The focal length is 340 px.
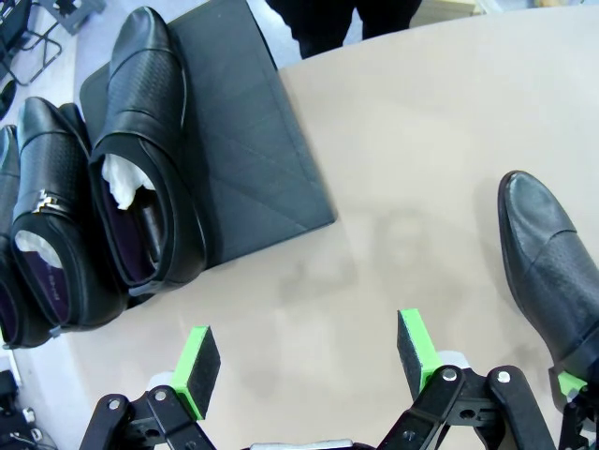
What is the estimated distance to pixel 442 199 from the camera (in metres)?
0.34

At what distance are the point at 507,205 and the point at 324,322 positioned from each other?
22.0 cm

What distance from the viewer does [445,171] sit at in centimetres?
34.0

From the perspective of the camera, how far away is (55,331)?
250 millimetres

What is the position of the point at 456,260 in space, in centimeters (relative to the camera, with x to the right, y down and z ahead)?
(16.3, 3.2, 33.3)

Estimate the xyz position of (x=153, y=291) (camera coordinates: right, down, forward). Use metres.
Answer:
(-0.117, 0.048, 0.247)

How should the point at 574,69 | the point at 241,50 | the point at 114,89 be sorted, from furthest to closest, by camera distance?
the point at 574,69 > the point at 241,50 > the point at 114,89

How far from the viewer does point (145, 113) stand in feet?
0.77

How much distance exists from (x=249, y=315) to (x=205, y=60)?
27.5 cm

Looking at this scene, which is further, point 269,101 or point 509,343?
point 509,343

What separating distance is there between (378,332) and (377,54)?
318 mm

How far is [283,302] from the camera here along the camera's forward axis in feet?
1.21

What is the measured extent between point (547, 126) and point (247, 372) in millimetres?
462

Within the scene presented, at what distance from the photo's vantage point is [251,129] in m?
0.30

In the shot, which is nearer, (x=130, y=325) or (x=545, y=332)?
(x=545, y=332)

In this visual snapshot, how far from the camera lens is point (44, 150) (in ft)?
0.90

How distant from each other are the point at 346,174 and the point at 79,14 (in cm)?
251.2

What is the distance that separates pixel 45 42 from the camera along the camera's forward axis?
1785 mm

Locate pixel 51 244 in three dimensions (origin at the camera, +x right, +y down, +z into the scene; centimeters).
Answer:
(-22.3, 1.2, 24.6)

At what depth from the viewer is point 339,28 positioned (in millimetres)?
686

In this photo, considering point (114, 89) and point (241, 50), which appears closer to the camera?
point (114, 89)

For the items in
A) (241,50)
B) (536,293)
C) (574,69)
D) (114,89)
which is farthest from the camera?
(574,69)

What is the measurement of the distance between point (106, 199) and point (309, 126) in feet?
0.76
